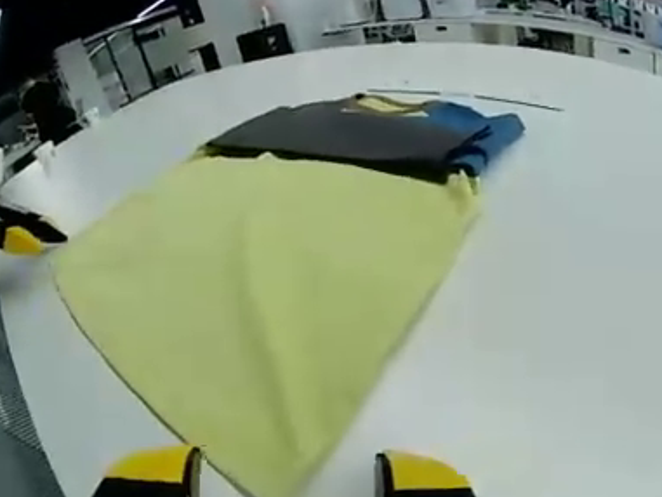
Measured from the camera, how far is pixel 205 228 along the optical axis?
0.274 meters

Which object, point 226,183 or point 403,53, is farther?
point 403,53

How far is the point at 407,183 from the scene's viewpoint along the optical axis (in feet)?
0.877

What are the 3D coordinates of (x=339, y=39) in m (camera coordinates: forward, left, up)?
(2.735, -0.125, 1.761)

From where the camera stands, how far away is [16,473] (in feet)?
0.371

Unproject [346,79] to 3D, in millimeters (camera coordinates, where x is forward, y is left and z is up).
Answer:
(645, -37, 321)

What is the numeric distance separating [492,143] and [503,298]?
0.178 metres

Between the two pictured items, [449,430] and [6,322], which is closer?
[449,430]

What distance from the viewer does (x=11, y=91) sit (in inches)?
138.54

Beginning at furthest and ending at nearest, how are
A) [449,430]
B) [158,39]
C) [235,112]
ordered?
1. [158,39]
2. [235,112]
3. [449,430]

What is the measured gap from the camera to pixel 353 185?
0.280m

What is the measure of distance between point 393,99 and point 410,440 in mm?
448

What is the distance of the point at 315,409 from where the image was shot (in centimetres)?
13.8

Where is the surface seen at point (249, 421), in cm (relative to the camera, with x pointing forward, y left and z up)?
(13.7, 3.2, -7.1)

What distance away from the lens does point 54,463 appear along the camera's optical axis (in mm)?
121

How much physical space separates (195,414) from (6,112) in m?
6.168

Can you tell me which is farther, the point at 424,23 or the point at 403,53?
the point at 424,23

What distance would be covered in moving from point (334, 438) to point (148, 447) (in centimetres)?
8.3

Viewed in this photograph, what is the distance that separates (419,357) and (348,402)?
0.036 meters

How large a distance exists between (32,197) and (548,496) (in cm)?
89.3

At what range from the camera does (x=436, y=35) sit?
6.593 ft

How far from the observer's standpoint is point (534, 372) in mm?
130

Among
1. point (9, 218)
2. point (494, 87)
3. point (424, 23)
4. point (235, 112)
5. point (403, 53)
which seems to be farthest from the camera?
point (424, 23)
